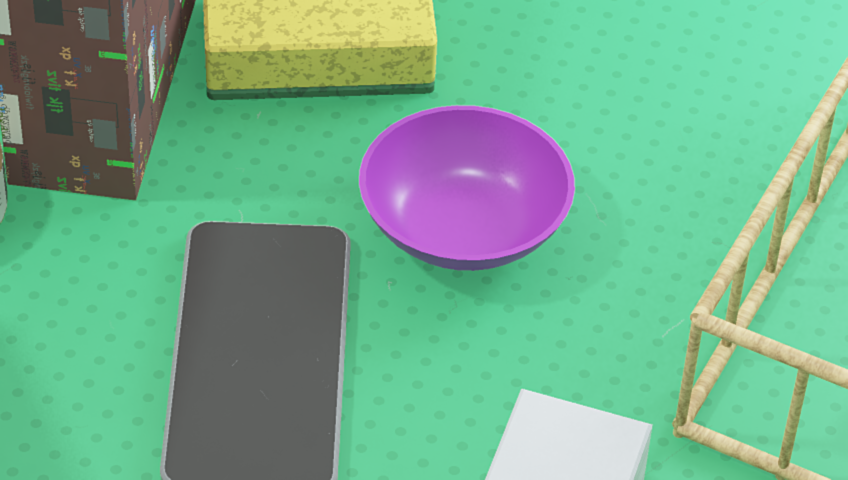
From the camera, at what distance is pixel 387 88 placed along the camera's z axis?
4.109 feet

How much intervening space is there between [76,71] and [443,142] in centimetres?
17.8

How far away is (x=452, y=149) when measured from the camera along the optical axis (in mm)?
1215

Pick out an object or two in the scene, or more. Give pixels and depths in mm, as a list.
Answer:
- bowl [466,186]: 1211 mm

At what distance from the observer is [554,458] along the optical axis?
41.32 inches

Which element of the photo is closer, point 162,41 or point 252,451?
point 252,451

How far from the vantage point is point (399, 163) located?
47.42 inches

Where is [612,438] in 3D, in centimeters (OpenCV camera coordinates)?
(7.7, 8.1, 105.8)

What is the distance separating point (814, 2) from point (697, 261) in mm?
194

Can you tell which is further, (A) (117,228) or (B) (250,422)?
(A) (117,228)

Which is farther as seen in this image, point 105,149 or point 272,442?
point 105,149

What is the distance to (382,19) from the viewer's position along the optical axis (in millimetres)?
1243

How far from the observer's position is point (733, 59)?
1.28 m

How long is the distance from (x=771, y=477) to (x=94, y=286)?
1.022ft

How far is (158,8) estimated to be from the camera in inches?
47.15

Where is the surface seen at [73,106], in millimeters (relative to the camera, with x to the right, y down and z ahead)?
(-156, -60, 1163)

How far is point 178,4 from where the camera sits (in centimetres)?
124.9

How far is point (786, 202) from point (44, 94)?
1.088ft
